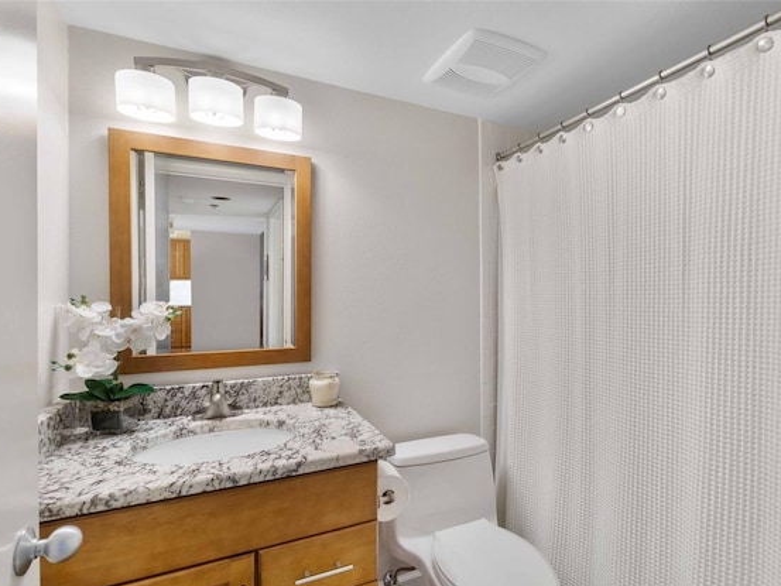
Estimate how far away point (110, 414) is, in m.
1.16
